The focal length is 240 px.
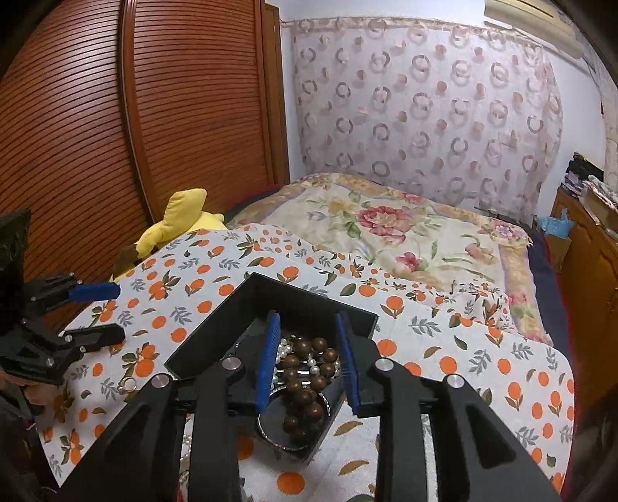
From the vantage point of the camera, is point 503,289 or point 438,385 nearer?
point 438,385

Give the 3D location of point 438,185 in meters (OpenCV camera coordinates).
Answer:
(1.070, -0.611, 1.665)

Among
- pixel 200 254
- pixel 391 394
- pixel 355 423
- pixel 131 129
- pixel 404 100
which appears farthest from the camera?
pixel 404 100

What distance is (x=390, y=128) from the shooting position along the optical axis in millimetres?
1611

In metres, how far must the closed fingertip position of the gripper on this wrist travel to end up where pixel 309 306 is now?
0.084

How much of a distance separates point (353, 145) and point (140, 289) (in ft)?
6.461

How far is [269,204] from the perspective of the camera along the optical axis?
3.415 ft

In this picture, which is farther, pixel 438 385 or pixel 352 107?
pixel 352 107

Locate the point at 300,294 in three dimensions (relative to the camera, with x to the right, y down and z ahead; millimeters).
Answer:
(-7, 31, 213)

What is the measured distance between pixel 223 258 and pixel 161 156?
2.061 ft

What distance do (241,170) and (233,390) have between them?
1151mm

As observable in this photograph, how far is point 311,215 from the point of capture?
101.0cm

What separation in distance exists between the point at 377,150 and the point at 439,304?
1613mm

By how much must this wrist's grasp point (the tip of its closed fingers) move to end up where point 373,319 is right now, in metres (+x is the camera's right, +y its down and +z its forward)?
(0.052, 0.011, 0.055)

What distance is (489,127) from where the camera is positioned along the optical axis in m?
1.165

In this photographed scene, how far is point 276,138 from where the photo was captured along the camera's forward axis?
127.5cm

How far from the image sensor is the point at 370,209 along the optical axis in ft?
3.591

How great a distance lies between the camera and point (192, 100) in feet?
2.262

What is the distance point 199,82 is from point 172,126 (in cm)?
22.7

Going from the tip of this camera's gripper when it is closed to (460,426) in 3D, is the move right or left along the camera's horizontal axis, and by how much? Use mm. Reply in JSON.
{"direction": "right", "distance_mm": 42}

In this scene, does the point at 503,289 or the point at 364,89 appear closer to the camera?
the point at 503,289

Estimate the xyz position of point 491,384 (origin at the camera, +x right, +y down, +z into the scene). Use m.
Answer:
(0.187, 0.126, 0.163)

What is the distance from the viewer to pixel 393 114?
1529mm

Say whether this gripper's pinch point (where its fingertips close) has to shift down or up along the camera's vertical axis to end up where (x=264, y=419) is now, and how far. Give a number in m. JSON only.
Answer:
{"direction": "down", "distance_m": 0.095}

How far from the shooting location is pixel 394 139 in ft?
5.386

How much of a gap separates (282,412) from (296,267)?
0.656 ft

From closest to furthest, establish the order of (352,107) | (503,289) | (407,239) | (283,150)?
1. (503,289)
2. (407,239)
3. (352,107)
4. (283,150)
